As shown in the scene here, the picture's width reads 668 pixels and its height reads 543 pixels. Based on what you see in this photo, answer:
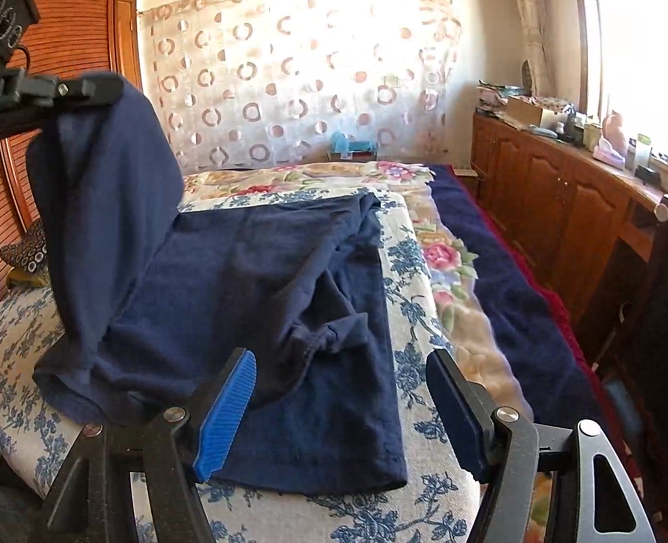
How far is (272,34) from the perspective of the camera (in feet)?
5.15

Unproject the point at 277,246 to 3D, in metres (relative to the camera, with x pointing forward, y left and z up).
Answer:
(0.328, 0.060, 0.027)

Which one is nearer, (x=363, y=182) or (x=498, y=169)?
(x=363, y=182)

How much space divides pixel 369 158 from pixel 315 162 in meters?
0.45

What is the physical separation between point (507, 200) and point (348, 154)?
3.273 feet

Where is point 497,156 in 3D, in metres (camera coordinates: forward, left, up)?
(1.601, -0.970, 0.692)

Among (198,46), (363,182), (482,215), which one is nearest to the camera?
(482,215)

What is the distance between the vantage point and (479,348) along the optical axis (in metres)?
0.51

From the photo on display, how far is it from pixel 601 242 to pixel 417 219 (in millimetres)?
745

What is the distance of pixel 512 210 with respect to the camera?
4.957ft

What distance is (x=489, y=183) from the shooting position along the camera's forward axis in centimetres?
176.0

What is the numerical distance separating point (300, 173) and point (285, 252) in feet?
3.65

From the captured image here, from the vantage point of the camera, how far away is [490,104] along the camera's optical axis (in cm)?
161.3

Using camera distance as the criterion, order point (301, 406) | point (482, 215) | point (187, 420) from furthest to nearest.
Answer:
point (482, 215), point (301, 406), point (187, 420)

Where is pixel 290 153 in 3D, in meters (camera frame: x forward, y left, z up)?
(2.063, 0.308, 0.818)

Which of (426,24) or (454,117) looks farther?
(454,117)

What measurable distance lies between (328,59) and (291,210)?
1811 mm

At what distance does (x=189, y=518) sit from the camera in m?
0.04

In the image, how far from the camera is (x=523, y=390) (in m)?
0.41

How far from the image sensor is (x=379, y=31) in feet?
5.08

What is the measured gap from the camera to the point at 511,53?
59.27 inches

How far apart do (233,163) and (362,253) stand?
2.09 metres
